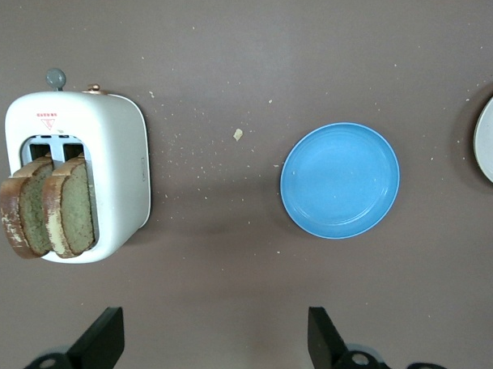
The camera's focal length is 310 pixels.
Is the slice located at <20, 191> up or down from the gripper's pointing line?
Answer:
You'd move up.
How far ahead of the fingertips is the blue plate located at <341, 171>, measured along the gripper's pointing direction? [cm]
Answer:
Still 38.0 centimetres.
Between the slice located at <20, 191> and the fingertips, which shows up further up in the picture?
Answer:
The slice located at <20, 191> is further up in the picture.
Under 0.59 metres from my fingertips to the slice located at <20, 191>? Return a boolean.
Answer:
True
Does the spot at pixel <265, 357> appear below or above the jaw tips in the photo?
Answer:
In the photo, the spot at pixel <265, 357> is below the jaw tips.
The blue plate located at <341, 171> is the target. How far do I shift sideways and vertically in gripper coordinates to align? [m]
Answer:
Go 0.189 metres right and 0.069 metres up.
